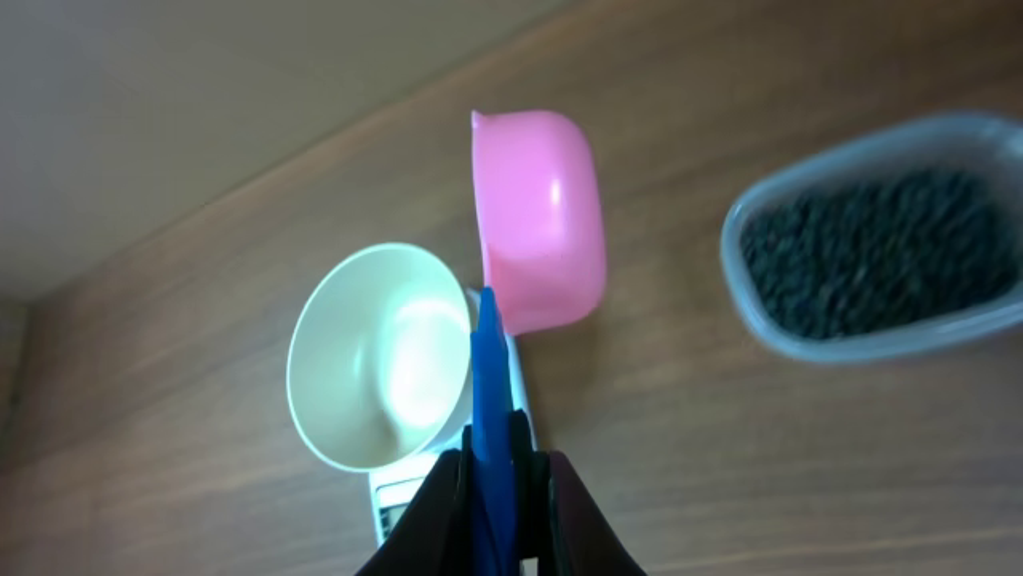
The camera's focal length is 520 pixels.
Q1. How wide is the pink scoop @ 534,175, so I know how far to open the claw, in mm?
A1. Around 34 millimeters.

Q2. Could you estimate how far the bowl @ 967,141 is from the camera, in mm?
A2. Around 285 millimeters.

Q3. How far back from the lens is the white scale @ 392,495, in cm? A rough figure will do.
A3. Around 43 centimeters.

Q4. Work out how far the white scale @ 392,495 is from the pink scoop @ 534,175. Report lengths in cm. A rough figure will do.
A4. Around 37 centimeters.

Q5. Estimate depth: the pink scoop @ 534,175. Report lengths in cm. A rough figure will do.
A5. Around 14 centimeters.

